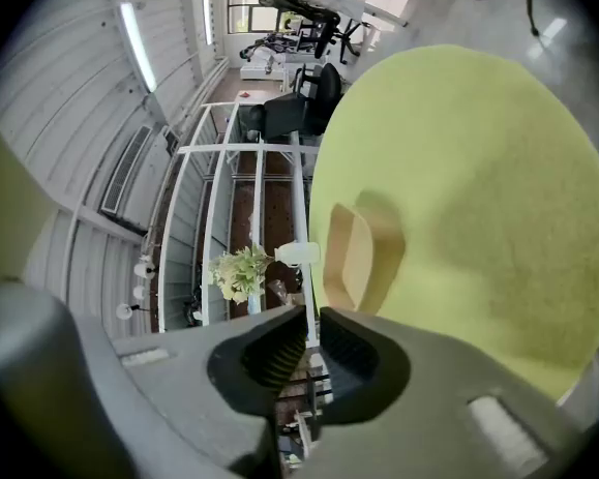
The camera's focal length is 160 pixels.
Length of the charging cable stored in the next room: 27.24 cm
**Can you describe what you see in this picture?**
My gripper is over a yellow-green surface with an open tan container on it, next to a white-framed rack and a vase of pale flowers, with a black office chair and a corrugated wall in the background.

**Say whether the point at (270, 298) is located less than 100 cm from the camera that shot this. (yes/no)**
No.

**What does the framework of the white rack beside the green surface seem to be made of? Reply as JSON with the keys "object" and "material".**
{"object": "white rack framework", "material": "metal"}

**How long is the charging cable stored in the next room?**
27.24 cm

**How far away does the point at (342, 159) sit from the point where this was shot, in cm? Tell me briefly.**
26.8 cm.

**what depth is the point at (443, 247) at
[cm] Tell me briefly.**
It's roughly 10.4 cm from the lens.

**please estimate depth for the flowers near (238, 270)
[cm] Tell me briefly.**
I'd estimate 42.5 cm.

